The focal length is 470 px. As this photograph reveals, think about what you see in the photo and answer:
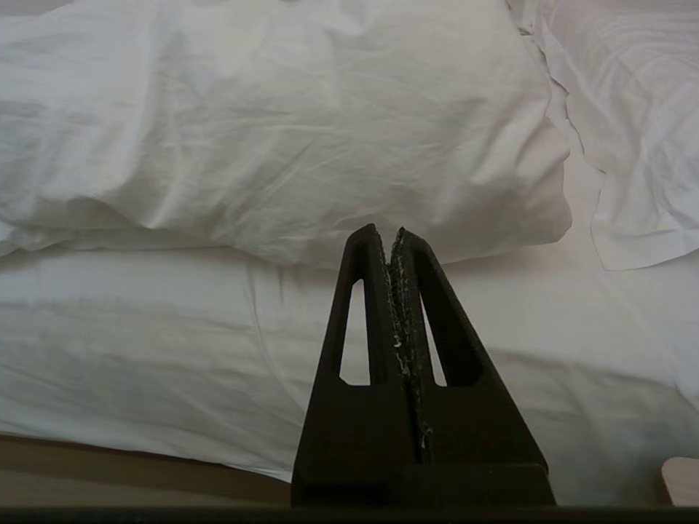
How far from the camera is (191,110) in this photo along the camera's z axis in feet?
1.07

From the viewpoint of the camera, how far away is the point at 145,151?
0.35m

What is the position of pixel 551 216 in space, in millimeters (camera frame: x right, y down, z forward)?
(142, -32, 328)

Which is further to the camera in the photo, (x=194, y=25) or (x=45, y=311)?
(x=45, y=311)

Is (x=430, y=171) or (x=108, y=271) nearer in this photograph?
(x=430, y=171)

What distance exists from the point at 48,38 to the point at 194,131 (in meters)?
0.15

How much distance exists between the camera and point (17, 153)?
36.8 cm

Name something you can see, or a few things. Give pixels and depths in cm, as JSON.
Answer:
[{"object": "bare sheet", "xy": [105, 350], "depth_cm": 46.1}]

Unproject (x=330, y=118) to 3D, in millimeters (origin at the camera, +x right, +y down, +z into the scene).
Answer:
(-12, -90, 296)

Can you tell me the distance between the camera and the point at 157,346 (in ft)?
1.47

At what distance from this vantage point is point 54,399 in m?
0.52

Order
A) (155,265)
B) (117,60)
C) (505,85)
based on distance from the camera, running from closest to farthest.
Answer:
1. (505,85)
2. (117,60)
3. (155,265)

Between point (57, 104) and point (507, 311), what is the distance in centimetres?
39.0

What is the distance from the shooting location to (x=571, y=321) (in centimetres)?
39.4

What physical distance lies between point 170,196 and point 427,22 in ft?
0.72

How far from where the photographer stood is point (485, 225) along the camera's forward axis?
1.065 ft

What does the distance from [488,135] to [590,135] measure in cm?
35.9

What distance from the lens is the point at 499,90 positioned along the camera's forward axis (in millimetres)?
287
